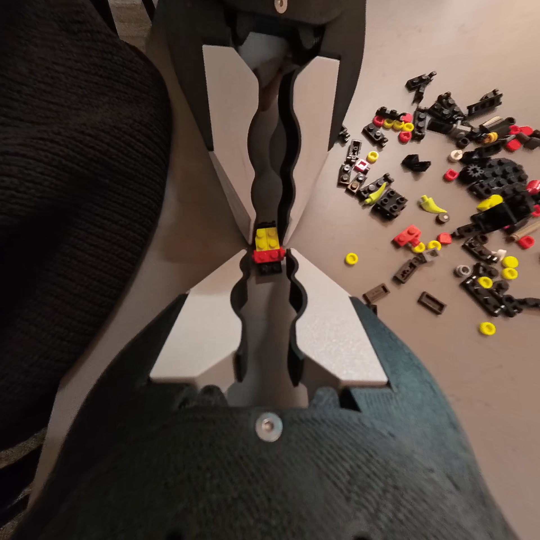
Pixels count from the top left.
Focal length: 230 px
[INFO] closer to camera (the spot at 62,317 vs the spot at 398,248): the spot at 62,317
[INFO] direct distance the spot at 47,386–the spot at 398,248: 24.5 centimetres
[INFO] the spot at 530,286 depth (from camera): 15.3 centimetres
[INFO] farthest of the spot at 501,386 and the spot at 23,125: the spot at 501,386
[INFO] the spot at 119,289 depth estimate: 15.2 centimetres
[INFO] measured depth of the spot at 47,386: 13.8 centimetres
[INFO] the spot at 23,125 / the spot at 62,317 distance: 10.2 centimetres
